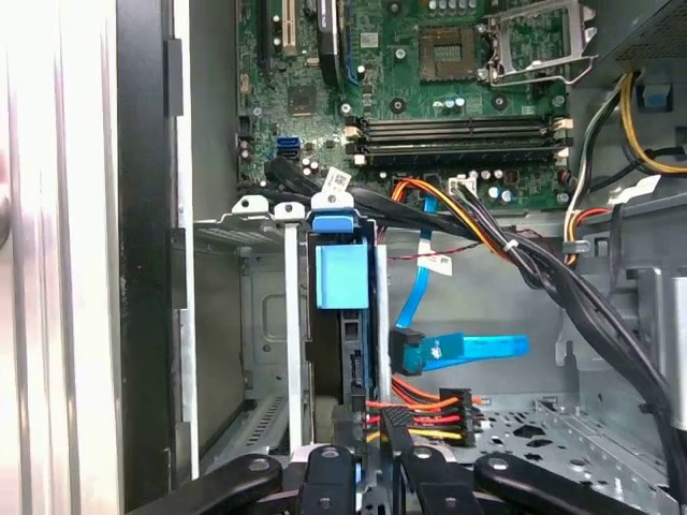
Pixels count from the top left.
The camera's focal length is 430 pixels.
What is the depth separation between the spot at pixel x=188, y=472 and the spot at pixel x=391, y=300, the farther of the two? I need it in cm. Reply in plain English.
It's 16.6 cm farther away.

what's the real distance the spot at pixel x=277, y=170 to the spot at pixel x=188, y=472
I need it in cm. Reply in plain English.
That's roughly 17.6 cm.

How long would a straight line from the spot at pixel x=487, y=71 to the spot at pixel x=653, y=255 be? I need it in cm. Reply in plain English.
Roughly 17.4 cm.

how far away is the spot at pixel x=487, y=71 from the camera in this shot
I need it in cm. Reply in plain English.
I'd estimate 31.5 cm.

